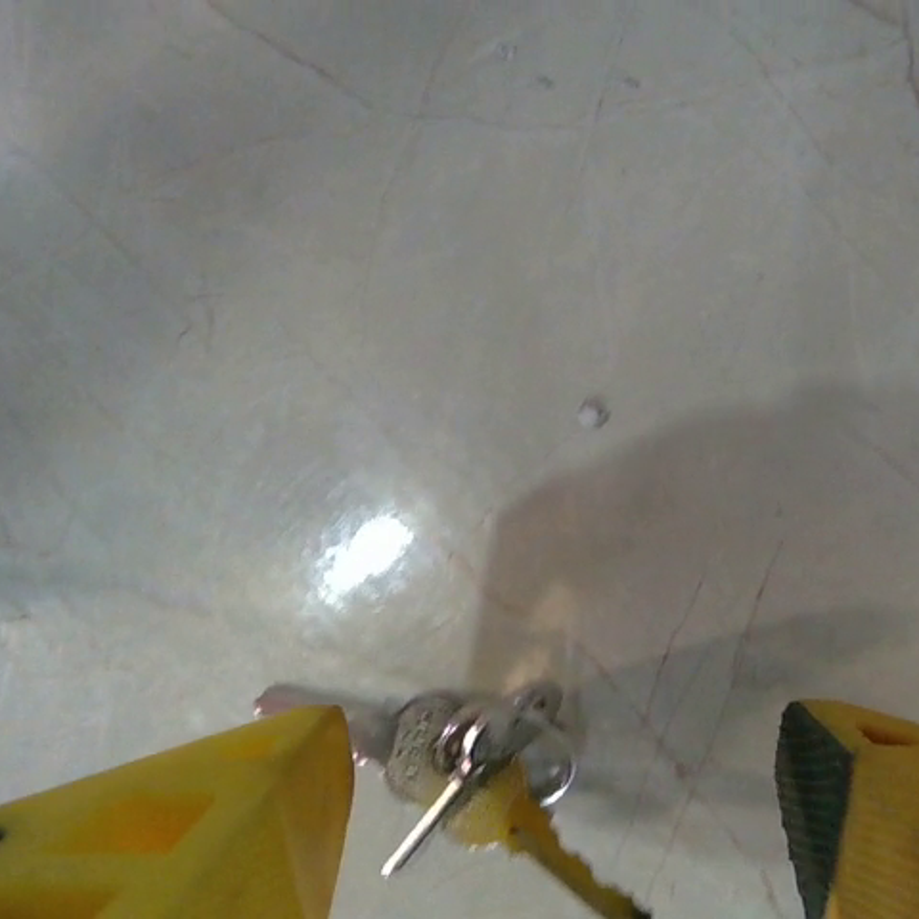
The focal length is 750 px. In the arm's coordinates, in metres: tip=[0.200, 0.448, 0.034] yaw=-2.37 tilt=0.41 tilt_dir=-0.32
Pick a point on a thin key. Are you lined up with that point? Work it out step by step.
Thin key: pixel (420, 824)
Where the gripper would land: (590, 687)
Error right in the image ≈ -0.027 m
Error up in the image ≈ -0.022 m
Image right, in the arm's axes = (cos(yaw), sin(yaw)) = (cos(-2.37), sin(-2.37)) = (-0.717, -0.697)
Image up, in the arm's axes = (-sin(yaw), cos(yaw)) = (0.697, -0.717)
Move = error right × image right + error up × image up = -0.027 × (-0.717, -0.697) + (-0.022) × (0.697, -0.717) = (0.004, 0.035) m
Target = tip + move = (0.200, 0.448) + (0.004, 0.035) = (0.204, 0.483) m
Length of the move = √(0.004² + 0.035²) = 0.035 m
Lined up (within 0.02 m)? 0.035 ≥ 0.02, so no
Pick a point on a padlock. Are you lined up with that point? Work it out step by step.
Padlock: pixel (418, 743)
Where the gripper would land: (590, 687)
Error right in the image ≈ -0.027 m
Error up in the image ≈ -0.009 m
Image right, in the arm's axes = (cos(yaw), sin(yaw)) = (cos(-2.37), sin(-2.37)) = (-0.717, -0.697)
Image up, in the arm's axes = (-sin(yaw), cos(yaw)) = (0.697, -0.717)
Move = error right × image right + error up × image up = -0.027 × (-0.717, -0.697) + (-0.009) × (0.697, -0.717) = (0.013, 0.025) m
Target = tip + move = (0.200, 0.448) + (0.013, 0.025) = (0.213, 0.473) m
Length of the move = √(0.013² + 0.025²) = 0.028 m
Lined up (within 0.02 m)? 0.028 ≥ 0.02, so no
